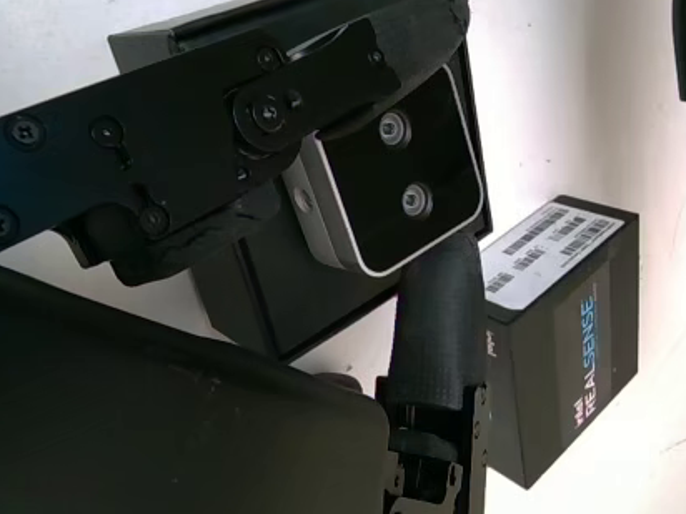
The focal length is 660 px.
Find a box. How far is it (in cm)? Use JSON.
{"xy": [563, 271], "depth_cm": 22.6}
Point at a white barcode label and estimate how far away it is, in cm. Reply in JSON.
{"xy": [551, 242], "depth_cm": 24.3}
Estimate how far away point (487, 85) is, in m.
0.23
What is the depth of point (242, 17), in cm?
13.0
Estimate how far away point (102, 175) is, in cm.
7.5
